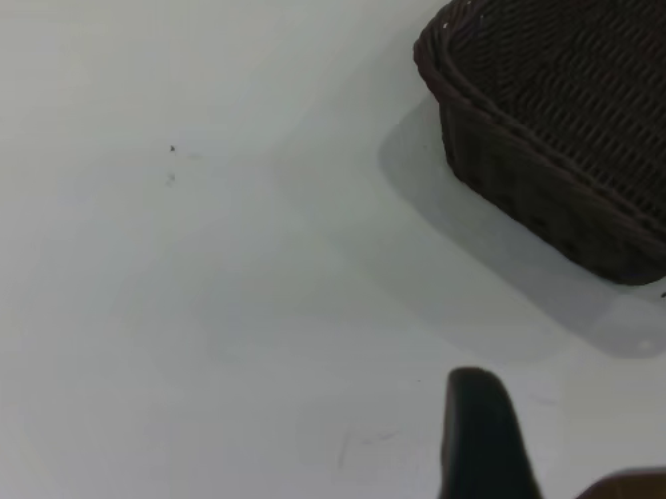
Input: What depth does the camera see point column 72, row 415 at?
Output: about 16.8 in
Input: Is point column 130, row 51 at less than 13 in from the camera?
Output: no
Input: between point column 399, row 460 and point column 258, row 36 which is further from camera
Output: point column 258, row 36
Input: What's the range from the camera to point column 202, row 63?
Output: about 20.6 in
Input: In the actual world, point column 399, row 460 is how far from point column 130, row 51?
Output: about 12.1 in
Input: Along the viewing direction, how far away is point column 427, row 20?
Output: about 21.2 in
Input: How far is point column 51, row 43 from me, looking through this camera?
Output: about 20.9 in
